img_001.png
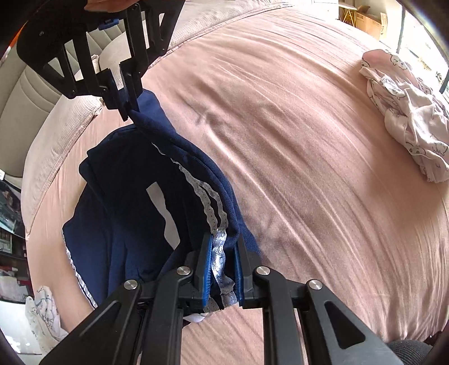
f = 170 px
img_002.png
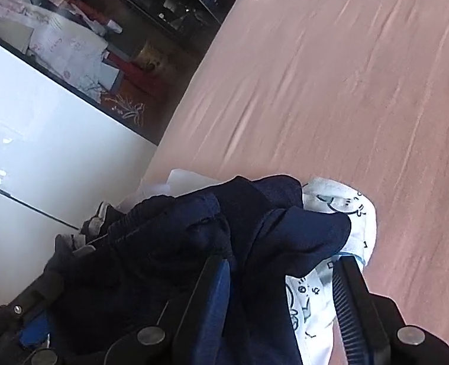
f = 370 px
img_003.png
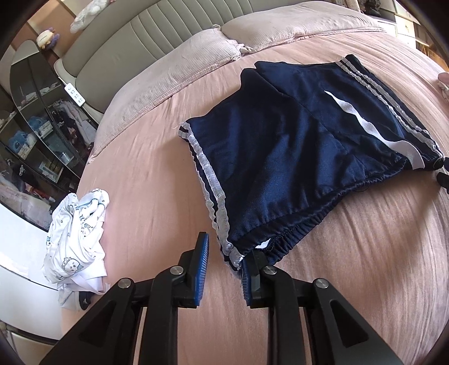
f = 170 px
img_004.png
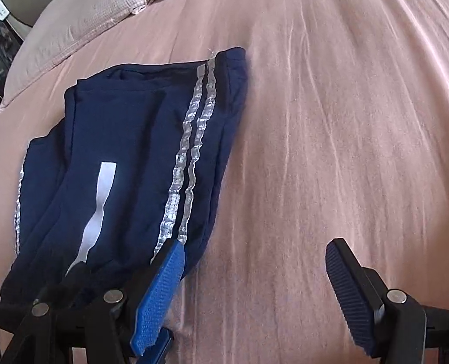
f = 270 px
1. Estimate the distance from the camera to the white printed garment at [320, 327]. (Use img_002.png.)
approximately 19.7 cm
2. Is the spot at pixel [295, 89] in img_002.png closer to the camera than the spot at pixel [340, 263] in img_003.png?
no
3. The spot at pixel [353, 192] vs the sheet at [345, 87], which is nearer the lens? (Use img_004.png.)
the spot at pixel [353, 192]
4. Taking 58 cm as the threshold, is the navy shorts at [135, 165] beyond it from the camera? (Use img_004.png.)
no
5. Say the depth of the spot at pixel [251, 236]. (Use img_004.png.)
approximately 17.1 cm
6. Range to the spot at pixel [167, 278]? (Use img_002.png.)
approximately 17.2 cm
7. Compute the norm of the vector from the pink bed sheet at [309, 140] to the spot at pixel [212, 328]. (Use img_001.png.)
approximately 21.8 cm
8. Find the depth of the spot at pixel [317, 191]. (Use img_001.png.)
approximately 14.4 cm
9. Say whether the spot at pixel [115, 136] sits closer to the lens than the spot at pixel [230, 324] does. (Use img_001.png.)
no
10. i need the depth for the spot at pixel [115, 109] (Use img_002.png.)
approximately 127.1 cm
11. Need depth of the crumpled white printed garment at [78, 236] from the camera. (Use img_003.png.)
approximately 19.3 cm
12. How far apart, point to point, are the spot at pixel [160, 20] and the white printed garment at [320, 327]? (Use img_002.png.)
approximately 136.5 cm
